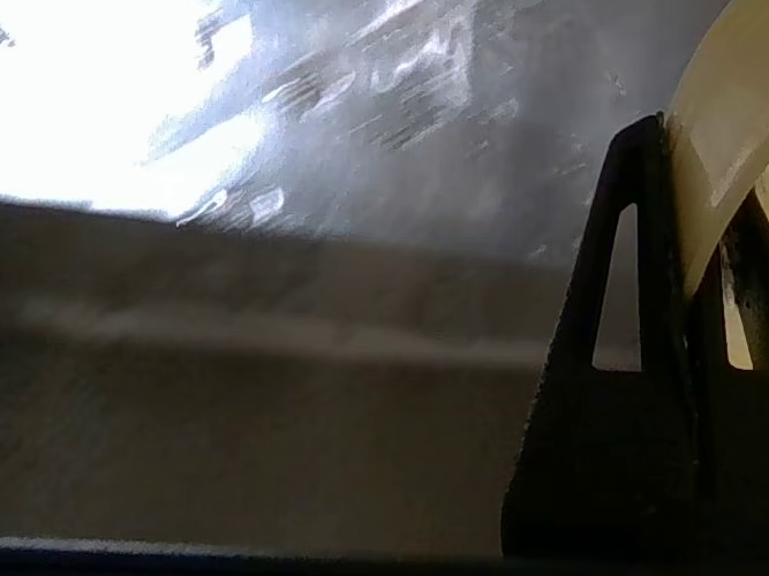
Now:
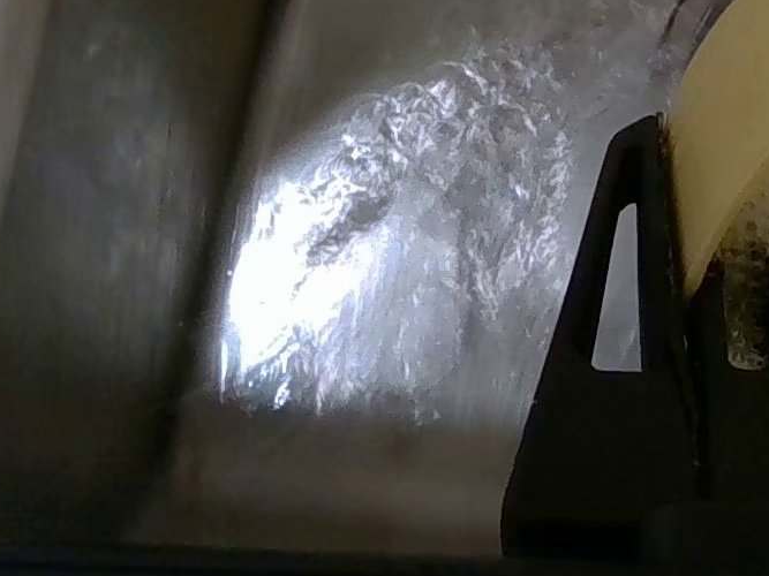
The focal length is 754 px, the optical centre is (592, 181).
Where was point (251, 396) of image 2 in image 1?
[19, 208]
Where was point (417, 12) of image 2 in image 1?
out of view
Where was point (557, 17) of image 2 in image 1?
out of view
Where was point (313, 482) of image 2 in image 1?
[119, 313]
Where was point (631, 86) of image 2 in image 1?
out of view
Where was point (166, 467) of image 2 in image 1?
out of view
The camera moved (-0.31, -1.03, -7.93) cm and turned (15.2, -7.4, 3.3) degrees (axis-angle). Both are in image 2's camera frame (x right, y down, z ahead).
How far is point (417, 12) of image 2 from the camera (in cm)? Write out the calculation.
Match in image 1: out of view, so can't triangulate
Depth by eye: about 34.8 cm
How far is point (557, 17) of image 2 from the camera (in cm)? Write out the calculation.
Match in image 1: out of view, so can't triangulate
Depth by eye: about 36.9 cm
